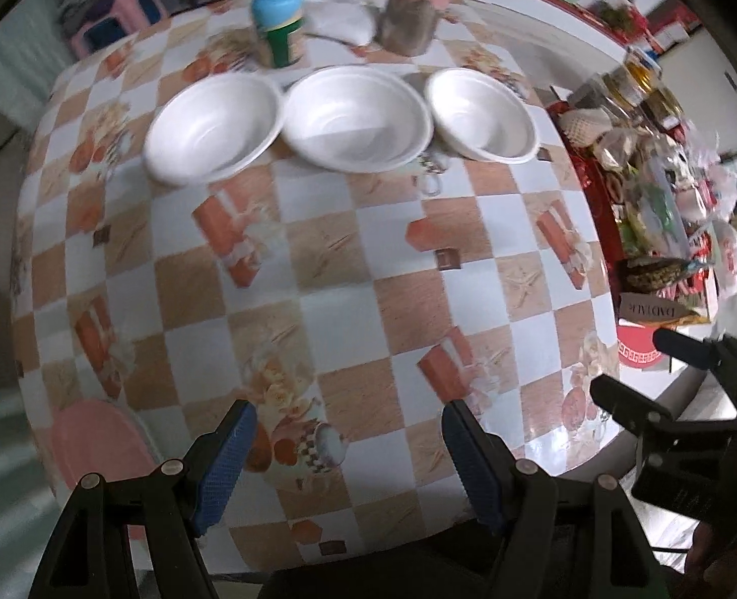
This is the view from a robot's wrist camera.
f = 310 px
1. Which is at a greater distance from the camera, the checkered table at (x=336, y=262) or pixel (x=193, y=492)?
The checkered table at (x=336, y=262) is further away.
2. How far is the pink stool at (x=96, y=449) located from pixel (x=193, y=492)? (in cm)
Around 26.2 cm.
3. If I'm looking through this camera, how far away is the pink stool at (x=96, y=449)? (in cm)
Roughly 18.2 cm from the viewpoint.
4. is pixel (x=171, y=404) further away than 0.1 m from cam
Yes.
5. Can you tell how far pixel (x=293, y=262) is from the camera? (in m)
Approximately 0.250 m.
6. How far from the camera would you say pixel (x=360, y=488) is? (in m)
0.238 m from the camera.
